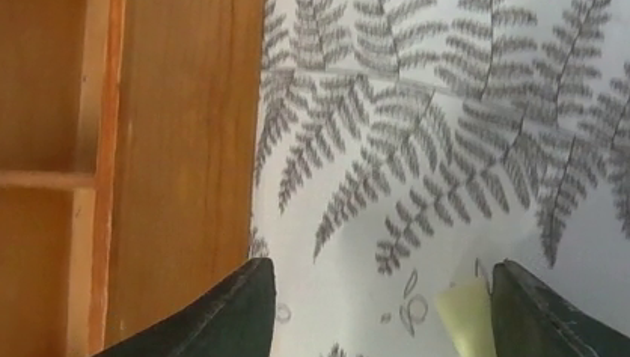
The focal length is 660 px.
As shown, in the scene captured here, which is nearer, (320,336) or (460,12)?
(460,12)

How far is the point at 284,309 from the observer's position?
0.190 m

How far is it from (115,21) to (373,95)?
0.217 feet

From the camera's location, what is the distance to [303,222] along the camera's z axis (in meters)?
0.187

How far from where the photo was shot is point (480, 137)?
15.5 cm

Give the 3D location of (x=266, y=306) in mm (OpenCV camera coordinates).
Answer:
(-10, 27, 139)

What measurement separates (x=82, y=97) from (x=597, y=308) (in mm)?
193

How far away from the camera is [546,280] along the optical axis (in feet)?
0.468

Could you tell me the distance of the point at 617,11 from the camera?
5.37 inches

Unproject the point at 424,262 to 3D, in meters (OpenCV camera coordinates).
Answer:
(0.028, 0.021, 0.163)

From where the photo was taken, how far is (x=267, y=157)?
0.645ft

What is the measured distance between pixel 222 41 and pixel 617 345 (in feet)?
0.444

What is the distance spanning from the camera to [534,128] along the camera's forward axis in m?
0.147

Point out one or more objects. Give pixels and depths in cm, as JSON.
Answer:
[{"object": "wooden compartment tray", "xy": [178, 80], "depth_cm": 17.6}, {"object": "yellowish pen cap", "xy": [470, 335], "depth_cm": 15.4}]

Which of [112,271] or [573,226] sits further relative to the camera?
[112,271]

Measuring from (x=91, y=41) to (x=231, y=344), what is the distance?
171 mm

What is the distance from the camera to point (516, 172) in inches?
5.86

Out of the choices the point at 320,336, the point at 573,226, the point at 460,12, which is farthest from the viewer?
the point at 320,336
